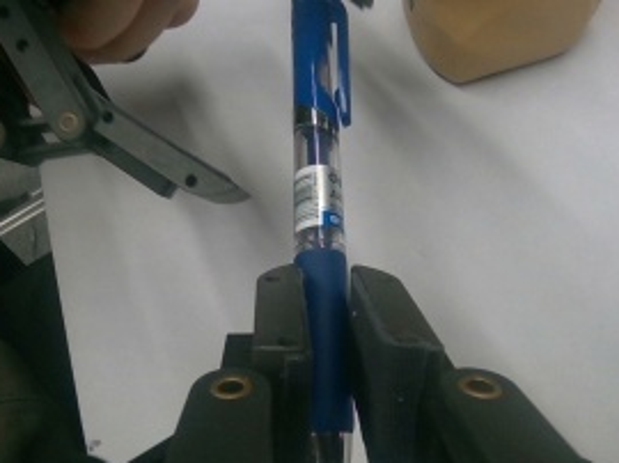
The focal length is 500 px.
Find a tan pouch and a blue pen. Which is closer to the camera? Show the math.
Tan pouch: pixel (478, 37), depth ~ 18.0 cm
Blue pen: pixel (322, 296), depth ~ 9.0 cm
Compare the depths: 9.0 < 18.0
Closer: blue pen
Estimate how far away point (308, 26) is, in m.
0.125
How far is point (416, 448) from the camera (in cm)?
7.4
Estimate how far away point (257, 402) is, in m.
0.064
